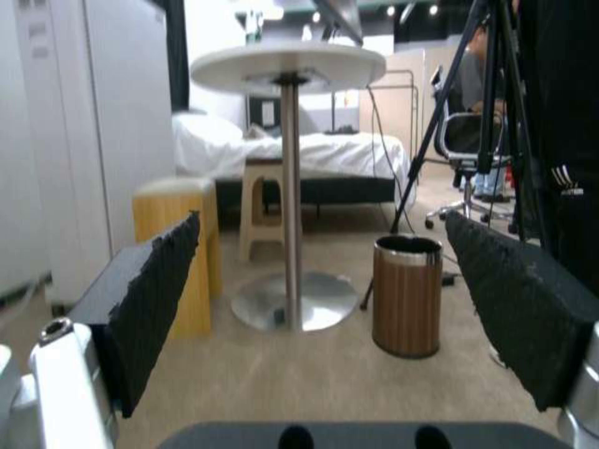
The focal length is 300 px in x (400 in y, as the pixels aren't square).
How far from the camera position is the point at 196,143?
275.4 cm

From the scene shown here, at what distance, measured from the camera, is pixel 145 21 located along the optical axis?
155.9 centimetres

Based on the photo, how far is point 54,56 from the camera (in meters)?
1.223

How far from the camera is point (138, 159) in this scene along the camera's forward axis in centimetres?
150.4

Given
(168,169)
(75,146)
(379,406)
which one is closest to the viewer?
(379,406)

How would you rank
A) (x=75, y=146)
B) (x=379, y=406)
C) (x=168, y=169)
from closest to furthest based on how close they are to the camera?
1. (x=379, y=406)
2. (x=75, y=146)
3. (x=168, y=169)

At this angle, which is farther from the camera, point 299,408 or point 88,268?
point 88,268

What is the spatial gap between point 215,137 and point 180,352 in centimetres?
197.7

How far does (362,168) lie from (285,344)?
191.3 cm

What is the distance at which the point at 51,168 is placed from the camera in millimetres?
1290

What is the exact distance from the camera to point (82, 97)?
48.48 inches

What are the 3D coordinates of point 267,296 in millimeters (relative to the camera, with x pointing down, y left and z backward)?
(255, 154, -1434)

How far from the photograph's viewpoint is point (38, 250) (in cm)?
164.4

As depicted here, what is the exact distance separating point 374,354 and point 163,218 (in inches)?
32.63

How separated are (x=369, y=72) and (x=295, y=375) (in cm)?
90.6

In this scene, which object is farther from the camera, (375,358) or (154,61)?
(154,61)

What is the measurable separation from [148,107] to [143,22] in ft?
1.051

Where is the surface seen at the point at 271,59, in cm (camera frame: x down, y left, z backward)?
(-41.6, 9.5, -101.7)

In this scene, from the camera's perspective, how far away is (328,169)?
9.174 ft

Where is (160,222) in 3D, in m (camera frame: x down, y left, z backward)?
(-0.006, 0.505, -1.098)

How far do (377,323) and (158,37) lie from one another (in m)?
1.598

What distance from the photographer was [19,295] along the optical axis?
1.543m
